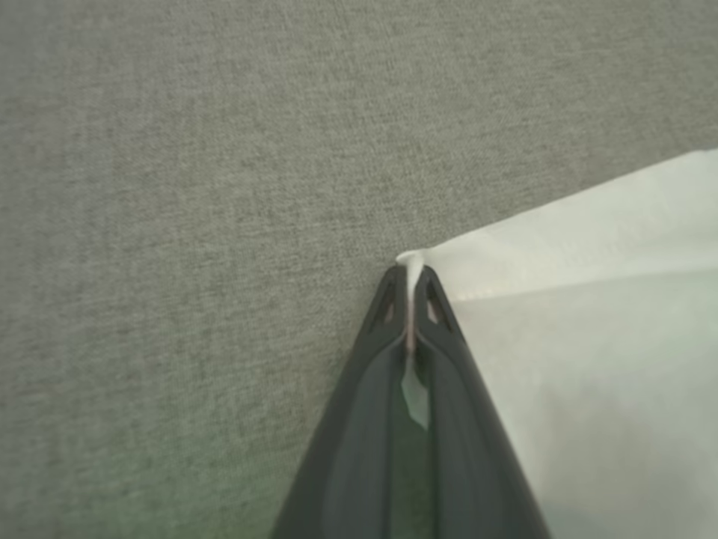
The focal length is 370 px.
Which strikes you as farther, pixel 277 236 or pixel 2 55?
pixel 2 55

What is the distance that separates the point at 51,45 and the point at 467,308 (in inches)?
5.92

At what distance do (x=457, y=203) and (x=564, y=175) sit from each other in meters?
0.035

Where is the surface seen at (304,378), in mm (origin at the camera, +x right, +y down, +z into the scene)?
(-12, 25, 87)

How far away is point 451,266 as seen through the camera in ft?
0.313

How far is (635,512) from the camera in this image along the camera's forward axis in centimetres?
8.1

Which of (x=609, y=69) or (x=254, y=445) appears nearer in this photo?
(x=254, y=445)

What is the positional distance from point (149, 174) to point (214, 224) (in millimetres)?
24

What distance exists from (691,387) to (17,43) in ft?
0.736

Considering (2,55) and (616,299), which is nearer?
(616,299)

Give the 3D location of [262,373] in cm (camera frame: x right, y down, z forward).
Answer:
(-2.2, 2.4, 8.7)

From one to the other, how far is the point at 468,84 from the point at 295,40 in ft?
0.187

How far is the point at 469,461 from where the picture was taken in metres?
0.058

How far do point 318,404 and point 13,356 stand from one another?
7.1 centimetres

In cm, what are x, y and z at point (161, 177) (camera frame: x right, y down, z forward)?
(-5.2, -2.5, 10.2)

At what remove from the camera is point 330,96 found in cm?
10.9

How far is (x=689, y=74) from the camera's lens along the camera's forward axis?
0.378ft

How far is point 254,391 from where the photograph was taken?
0.284 feet

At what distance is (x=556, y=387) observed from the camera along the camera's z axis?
8.8 cm

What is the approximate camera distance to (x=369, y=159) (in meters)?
0.103

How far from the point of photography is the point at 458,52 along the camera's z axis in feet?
0.379
